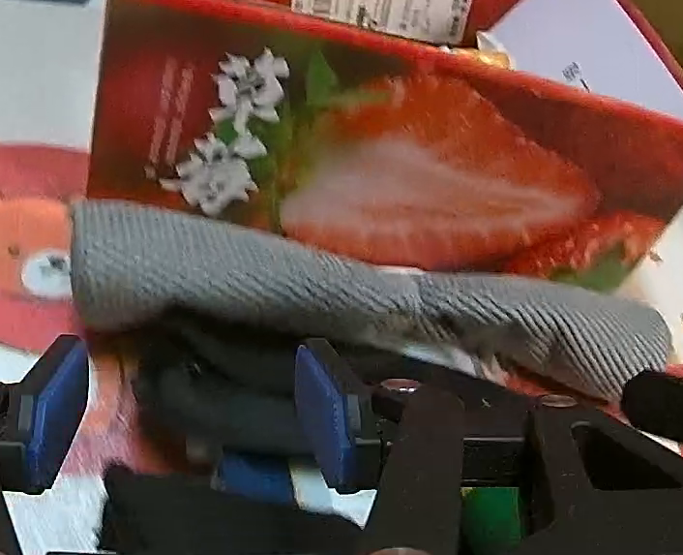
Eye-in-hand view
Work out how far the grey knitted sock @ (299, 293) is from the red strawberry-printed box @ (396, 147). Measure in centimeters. 7.8 centimeters.
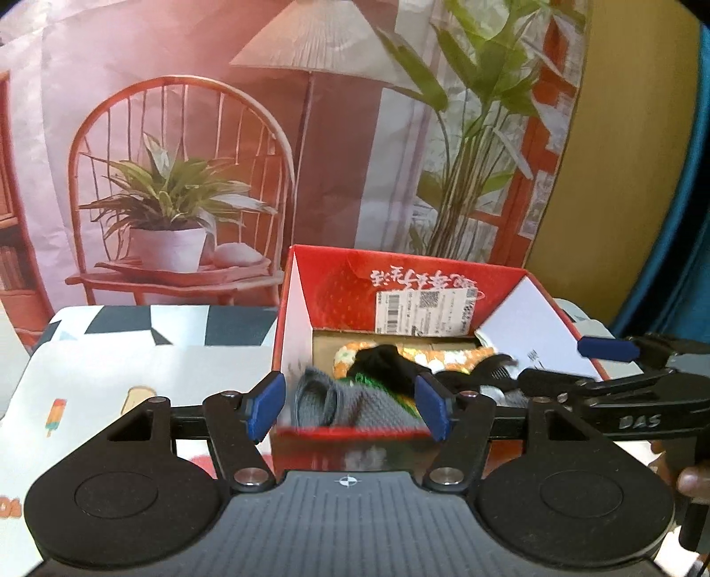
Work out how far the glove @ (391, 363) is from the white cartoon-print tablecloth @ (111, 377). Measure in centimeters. 32.3 centimeters.
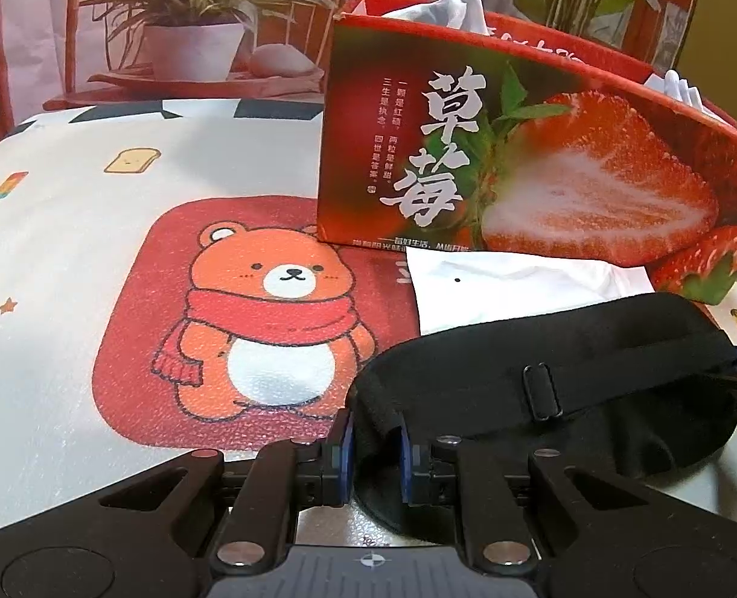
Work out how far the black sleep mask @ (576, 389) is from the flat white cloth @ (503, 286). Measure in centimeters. 7.4 centimeters.
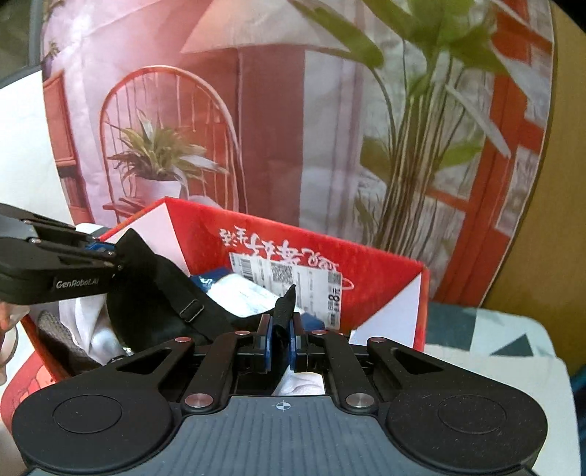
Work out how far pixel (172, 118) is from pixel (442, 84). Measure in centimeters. 46.3 centimeters.
